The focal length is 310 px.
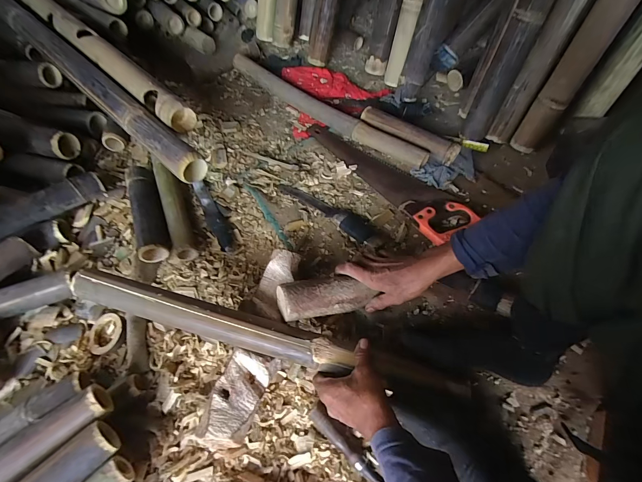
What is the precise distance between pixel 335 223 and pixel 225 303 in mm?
283

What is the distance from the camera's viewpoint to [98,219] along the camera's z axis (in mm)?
705

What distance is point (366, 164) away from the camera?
776 millimetres

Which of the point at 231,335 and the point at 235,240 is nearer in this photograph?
the point at 231,335

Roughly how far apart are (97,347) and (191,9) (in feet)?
3.44

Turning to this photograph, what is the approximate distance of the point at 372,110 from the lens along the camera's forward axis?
31.79 inches

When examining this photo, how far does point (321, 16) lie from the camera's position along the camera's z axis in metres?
0.88

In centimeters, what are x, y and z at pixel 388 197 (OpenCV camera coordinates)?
(15.9, -10.1, 72.2)

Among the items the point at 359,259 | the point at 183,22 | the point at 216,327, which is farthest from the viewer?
the point at 183,22

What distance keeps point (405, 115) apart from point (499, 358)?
63.6 centimetres

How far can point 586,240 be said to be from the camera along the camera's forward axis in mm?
268

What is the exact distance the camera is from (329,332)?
57.4cm

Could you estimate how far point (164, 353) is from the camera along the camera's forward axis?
545 mm

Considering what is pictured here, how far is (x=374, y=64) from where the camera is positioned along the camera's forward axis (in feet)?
3.00

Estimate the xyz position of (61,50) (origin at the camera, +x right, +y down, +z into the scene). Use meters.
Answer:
(-0.611, -0.448, 0.722)

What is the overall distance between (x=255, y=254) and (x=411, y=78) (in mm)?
636

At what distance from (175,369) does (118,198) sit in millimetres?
451

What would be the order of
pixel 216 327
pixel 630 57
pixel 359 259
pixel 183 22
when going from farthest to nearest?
pixel 183 22
pixel 630 57
pixel 359 259
pixel 216 327

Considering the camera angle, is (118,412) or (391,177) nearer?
(118,412)

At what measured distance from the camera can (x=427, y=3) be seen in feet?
2.42

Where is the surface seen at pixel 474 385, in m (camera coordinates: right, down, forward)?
(0.258, 0.243, 0.515)

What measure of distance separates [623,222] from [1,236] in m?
0.97

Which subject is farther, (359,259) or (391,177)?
(391,177)
